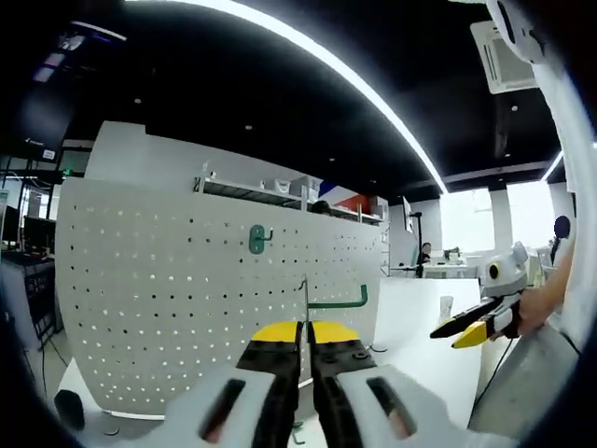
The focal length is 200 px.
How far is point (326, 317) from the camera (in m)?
0.385
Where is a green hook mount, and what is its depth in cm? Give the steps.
Pixel: (258, 239)
Edges: (252, 253), (263, 227)
Size in pixels = √((263 − 252)² + (253 − 227)²) = 28 px
Actual size ≈ 4.3 cm
Distance from the camera = focal length × actual size ÷ size in pixels = 200 × 4.3 ÷ 28 = 30.7 cm
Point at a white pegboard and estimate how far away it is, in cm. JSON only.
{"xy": [168, 271], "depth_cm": 20.6}
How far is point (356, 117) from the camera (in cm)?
239.2
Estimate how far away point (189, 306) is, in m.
0.219
